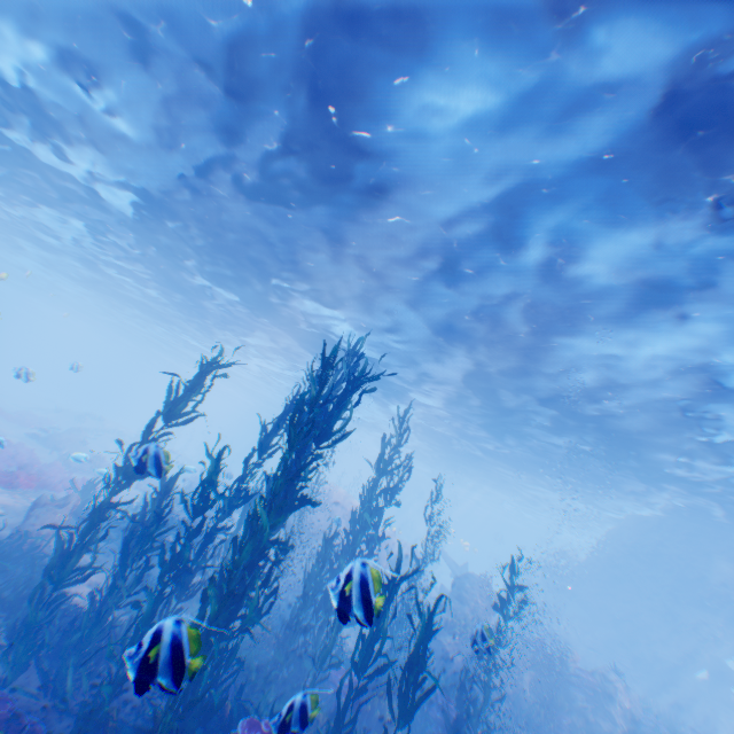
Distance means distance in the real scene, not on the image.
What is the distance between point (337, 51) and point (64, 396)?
294 feet

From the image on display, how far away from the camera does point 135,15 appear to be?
25.6 feet

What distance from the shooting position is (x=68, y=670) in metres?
6.87

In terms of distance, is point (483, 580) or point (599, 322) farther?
point (483, 580)

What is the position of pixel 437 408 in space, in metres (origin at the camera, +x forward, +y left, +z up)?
(24.70, -4.75, -2.82)

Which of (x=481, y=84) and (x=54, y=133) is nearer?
(x=481, y=84)

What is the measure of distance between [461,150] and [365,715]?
14.5 meters

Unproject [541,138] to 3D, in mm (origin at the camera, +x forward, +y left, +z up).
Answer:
(6770, -3226, 4220)

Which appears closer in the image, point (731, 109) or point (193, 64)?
point (731, 109)

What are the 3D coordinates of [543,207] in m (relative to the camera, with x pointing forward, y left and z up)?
(8.02, -3.85, 3.50)

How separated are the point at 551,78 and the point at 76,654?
43.8 ft

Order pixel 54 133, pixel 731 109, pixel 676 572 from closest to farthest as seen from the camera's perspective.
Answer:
pixel 731 109 → pixel 54 133 → pixel 676 572

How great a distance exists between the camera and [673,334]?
9883 mm

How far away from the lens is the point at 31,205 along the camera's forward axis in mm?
20734

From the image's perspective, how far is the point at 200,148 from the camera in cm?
1076

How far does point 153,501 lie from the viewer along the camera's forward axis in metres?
8.25

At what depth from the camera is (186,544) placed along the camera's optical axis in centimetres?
699

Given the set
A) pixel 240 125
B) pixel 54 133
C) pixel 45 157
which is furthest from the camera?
pixel 45 157

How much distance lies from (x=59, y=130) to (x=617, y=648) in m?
41.1

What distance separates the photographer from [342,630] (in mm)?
15461

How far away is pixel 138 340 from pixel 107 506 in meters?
53.9

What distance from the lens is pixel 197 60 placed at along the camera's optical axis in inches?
321

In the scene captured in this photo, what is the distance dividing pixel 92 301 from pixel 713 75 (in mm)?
49041
